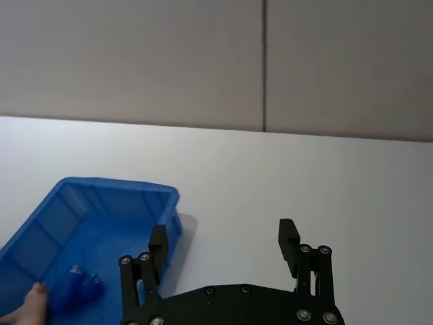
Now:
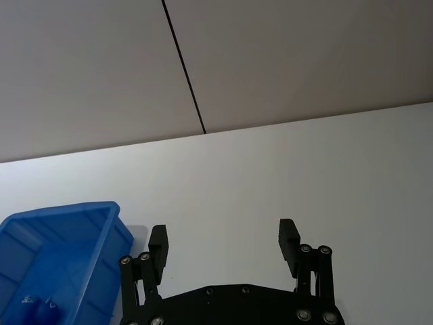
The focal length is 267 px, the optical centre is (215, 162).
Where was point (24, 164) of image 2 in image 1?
[74, 125]
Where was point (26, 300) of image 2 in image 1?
[74, 270]
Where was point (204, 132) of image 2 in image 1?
[264, 130]
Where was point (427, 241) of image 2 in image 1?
out of view
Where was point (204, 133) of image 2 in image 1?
[265, 131]
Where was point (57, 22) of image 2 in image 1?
out of view
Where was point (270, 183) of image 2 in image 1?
[335, 202]
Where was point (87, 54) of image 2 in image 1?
[167, 27]
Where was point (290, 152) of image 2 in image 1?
[359, 172]
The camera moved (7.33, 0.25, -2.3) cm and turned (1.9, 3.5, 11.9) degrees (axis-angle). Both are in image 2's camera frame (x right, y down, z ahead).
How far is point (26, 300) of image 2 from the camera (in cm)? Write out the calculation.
Same point in image 1: (74, 270)
Lens distortion: small
Without the rotation = (74, 270) rotated by (-1.9, -3.5, -11.9) degrees = (78, 314)
Parallax in x = 78 − 26 = 52 px
Pixels from centre = 78 − 215 = -137 px
Depth = (focal length × move right − pixels from centre × move ahead) ÷ parallax = (267 × 7.33 − (-137) × (-2.3)) ÷ 52 = (1957.11 − 315.1) ÷ 52 = 1642.01 ÷ 52 = 31.6 cm
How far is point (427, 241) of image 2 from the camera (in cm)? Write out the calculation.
Same point in image 1: out of view, so can't triangulate
Depth ≈ 30.4 cm
